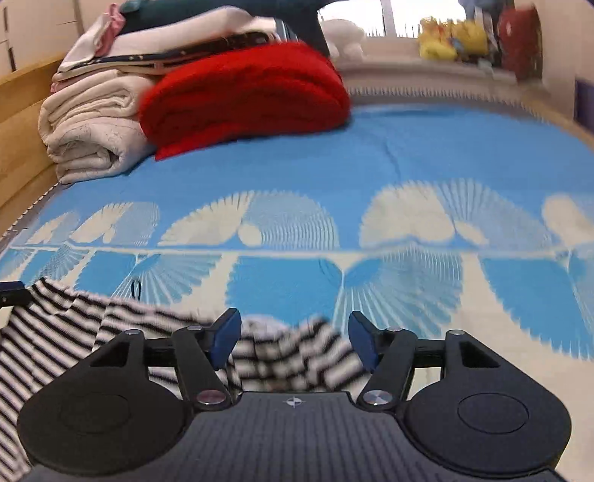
**Question:** Please tell me the depth of the spot at [214, 69] as seen from the camera. (Unit: cm)
**Answer:** 57.6 centimetres

**Question:** depth check: the spot at [114, 96] beyond the spot at [222, 275]?
**Answer:** Yes

**Question:** At what distance from the camera does the spot at [392, 358] appear? (Unit: cm)
**Answer:** 7.4 centimetres

**Question:** Compute the depth of the red blanket located at [241, 99] in camera coordinates. (Unit: cm)
**Answer:** 62.0 centimetres

**Question:** Does the spot at [171, 85] sit beyond the 26 centimetres mark from the camera?
**Answer:** Yes

